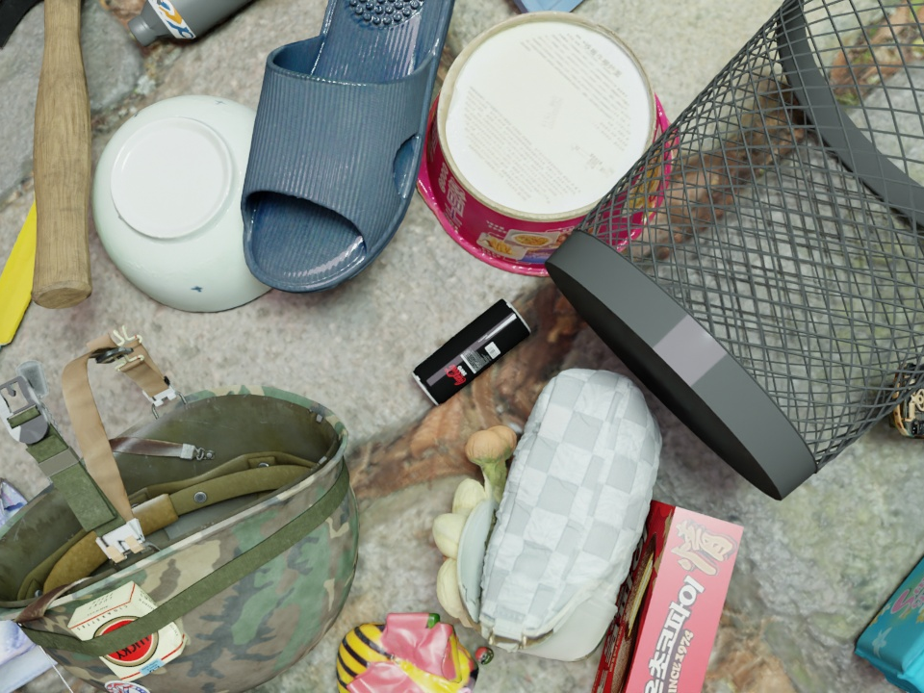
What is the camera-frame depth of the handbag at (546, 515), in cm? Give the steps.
Edges: (606, 371), (511, 652)
Actual size parallel to the image plane: about 18.2 cm
Apparent size = sqrt((606 - 511)^2 + (652 - 371)^2) = 297 px
Focal length: about 880 px
Depth = focal length * actual size / apparent size = 880 * 18.2 / 297 = 53.9 cm
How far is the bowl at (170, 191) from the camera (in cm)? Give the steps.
Edges: (185, 95), (185, 311)
Actual size parallel to the image plane: about 14.7 cm
Apparent size = 311 - 95 = 216 px
Depth = focal length * actual size / apparent size = 880 * 14.7 / 216 = 59.9 cm
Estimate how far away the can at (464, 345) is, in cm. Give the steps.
Edges: (422, 391), (520, 314)
Actual size parallel to the image plane: about 8.3 cm
Apparent size = sqrt((520 - 422)^2 + (391 - 314)^2) = 125 px
Depth = focal length * actual size / apparent size = 880 * 8.3 / 125 = 58.4 cm
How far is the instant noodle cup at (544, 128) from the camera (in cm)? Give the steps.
Edges: (611, 31), (445, 232)
Actual size parallel to the image plane: about 17.3 cm
Apparent size = sqrt((611 - 445)^2 + (232 - 31)^2) = 261 px
Depth = focal length * actual size / apparent size = 880 * 17.3 / 261 = 58.3 cm
